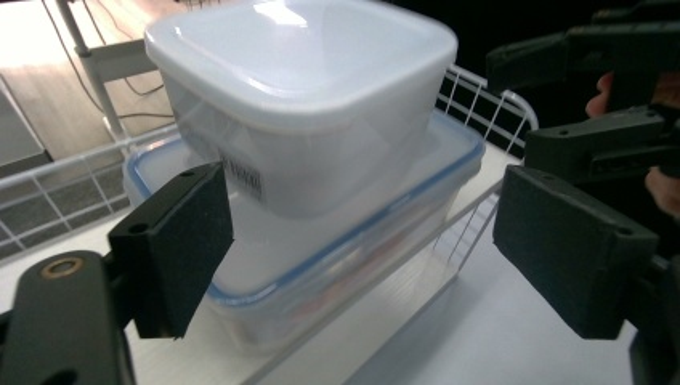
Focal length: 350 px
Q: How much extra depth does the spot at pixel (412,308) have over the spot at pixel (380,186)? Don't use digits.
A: twenty-two centimetres
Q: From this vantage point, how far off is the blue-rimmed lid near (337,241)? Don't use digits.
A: seventeen centimetres
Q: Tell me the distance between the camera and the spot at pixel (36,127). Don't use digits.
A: one hundred fifty-eight centimetres
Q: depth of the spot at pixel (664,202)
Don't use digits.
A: eighteen centimetres
